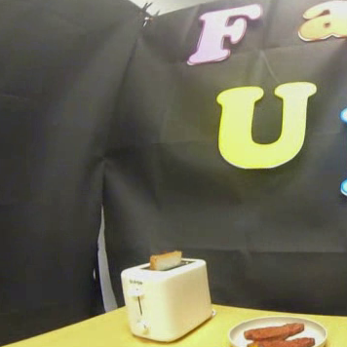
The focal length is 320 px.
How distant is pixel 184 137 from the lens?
3.808 feet

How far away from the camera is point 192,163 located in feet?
3.62

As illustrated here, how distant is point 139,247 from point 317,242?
68.0 cm

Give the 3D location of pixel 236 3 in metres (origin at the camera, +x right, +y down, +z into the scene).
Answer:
(0.156, -0.894, 1.285)

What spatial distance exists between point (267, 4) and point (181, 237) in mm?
1106

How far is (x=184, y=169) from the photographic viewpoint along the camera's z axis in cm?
112.0

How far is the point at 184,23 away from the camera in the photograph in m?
1.44

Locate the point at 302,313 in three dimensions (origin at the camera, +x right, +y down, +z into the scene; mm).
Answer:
(323, 437, 736)

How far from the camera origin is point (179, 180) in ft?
3.69

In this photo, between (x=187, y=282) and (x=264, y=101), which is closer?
(x=187, y=282)

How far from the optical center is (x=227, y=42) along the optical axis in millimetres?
1211

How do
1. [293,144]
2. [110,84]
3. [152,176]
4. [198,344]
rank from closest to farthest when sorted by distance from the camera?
[198,344] < [293,144] < [152,176] < [110,84]

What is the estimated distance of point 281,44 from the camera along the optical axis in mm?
1040

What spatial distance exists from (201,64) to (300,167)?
68.1 centimetres

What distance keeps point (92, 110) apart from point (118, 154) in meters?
0.25

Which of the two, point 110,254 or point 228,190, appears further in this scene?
point 110,254

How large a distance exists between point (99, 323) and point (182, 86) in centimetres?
98.0

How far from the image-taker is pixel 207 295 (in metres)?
0.74

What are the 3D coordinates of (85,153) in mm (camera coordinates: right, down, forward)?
(-384, -104, 1309)

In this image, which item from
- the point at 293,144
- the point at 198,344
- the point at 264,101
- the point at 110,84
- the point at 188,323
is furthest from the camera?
the point at 110,84

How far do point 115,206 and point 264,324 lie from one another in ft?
2.82

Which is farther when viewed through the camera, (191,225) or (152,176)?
(152,176)

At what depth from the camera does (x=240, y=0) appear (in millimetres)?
1279
